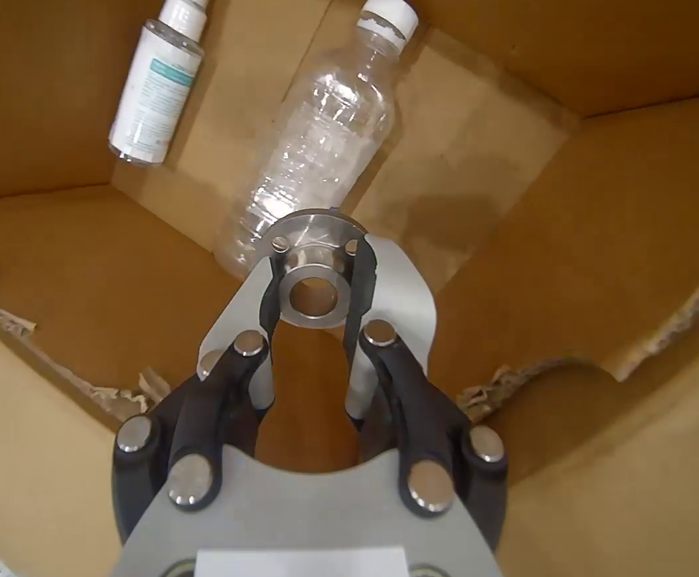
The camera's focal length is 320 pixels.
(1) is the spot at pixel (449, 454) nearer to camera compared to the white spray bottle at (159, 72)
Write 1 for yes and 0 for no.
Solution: 1
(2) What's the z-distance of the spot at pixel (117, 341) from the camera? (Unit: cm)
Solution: 16 cm
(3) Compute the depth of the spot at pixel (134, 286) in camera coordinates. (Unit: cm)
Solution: 19 cm
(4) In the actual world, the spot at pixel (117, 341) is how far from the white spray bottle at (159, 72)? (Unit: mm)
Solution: 170 mm
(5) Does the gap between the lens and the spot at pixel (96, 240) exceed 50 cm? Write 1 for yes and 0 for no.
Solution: 0
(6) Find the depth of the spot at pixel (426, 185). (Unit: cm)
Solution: 21 cm
